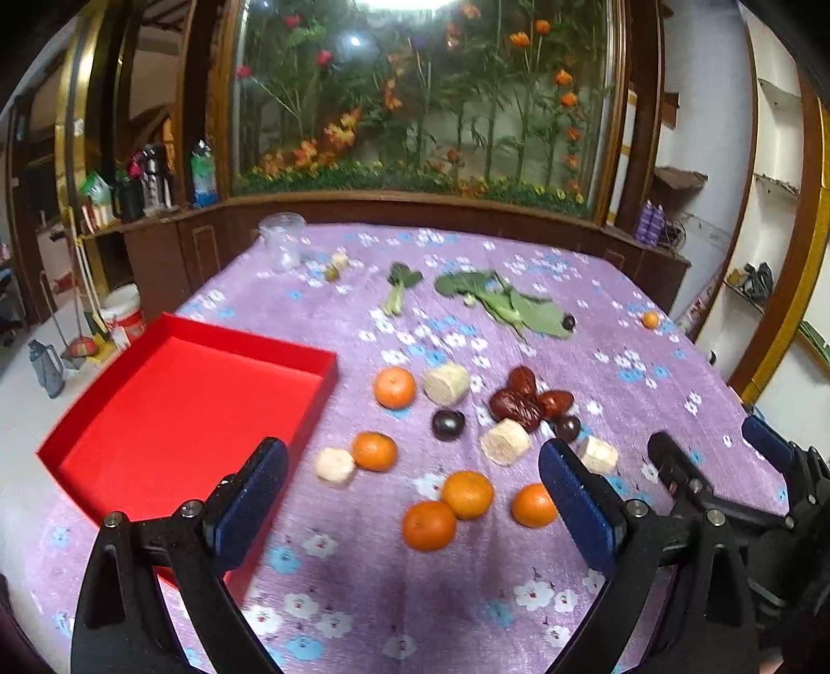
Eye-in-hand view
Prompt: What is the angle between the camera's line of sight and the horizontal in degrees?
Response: 35 deg

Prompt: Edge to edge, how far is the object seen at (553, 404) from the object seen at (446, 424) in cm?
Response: 7 cm

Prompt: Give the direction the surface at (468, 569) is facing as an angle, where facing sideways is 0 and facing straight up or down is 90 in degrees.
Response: 90 deg

